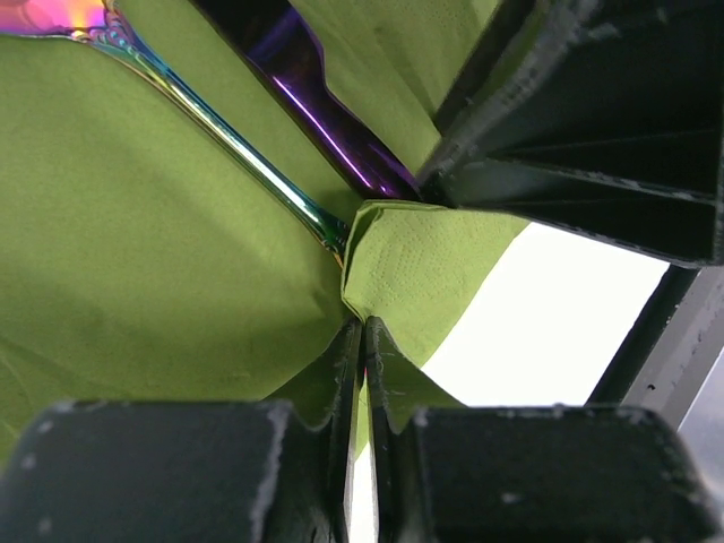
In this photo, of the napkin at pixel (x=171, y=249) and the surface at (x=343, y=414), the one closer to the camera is the surface at (x=343, y=414).
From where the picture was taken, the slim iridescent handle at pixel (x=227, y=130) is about 11.1 centimetres away.
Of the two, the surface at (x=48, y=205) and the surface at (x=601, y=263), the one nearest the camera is the surface at (x=48, y=205).
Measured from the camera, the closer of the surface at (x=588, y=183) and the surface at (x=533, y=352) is the surface at (x=588, y=183).
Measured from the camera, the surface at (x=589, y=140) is 9.5 centimetres away.
